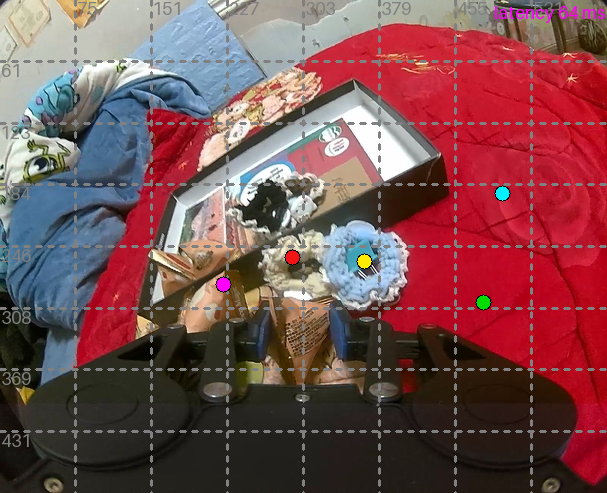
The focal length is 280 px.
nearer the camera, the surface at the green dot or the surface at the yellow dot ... the surface at the green dot
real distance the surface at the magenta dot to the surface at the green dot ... 0.167m
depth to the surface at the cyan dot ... 0.164m
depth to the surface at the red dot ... 0.198m
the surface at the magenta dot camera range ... 0.187m
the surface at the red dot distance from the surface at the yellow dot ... 0.050m
